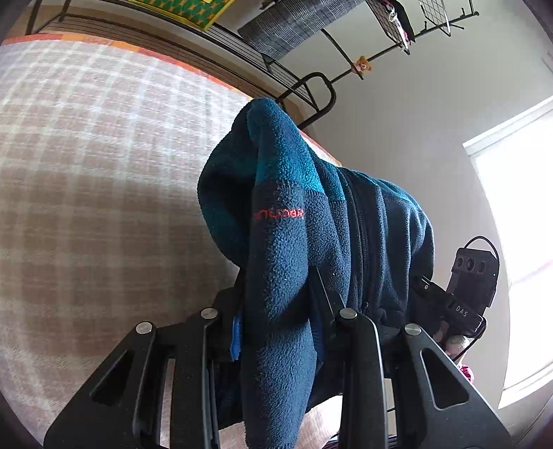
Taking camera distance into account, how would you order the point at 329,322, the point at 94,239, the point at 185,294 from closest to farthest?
the point at 329,322, the point at 94,239, the point at 185,294

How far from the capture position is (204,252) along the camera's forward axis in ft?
0.739

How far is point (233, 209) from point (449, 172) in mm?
1249

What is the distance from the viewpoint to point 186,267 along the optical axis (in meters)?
0.204

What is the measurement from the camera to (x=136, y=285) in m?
0.159

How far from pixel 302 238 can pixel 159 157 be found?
0.198m

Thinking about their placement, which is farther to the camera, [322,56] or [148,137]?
[322,56]

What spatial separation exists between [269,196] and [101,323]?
16.9 cm

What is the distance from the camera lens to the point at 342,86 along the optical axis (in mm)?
1368

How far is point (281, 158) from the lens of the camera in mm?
107

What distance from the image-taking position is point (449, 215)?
2.889 feet

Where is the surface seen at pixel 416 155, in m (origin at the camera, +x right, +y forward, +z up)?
(0.798, 1.027, 0.388)

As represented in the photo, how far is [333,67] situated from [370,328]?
152.3cm

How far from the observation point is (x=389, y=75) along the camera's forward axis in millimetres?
1123

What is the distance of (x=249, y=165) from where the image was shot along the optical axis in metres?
0.128

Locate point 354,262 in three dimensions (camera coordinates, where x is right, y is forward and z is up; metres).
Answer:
(0.053, 0.141, -0.026)

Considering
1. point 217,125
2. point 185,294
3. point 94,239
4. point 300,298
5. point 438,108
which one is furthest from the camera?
point 438,108

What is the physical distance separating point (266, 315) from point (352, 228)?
9.0 cm

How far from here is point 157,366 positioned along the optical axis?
0.057 m

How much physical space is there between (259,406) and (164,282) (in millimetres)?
147

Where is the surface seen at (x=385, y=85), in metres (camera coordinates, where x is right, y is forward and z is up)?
(0.748, 1.149, 0.948)

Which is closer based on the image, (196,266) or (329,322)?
(329,322)

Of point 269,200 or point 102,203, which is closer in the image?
point 269,200
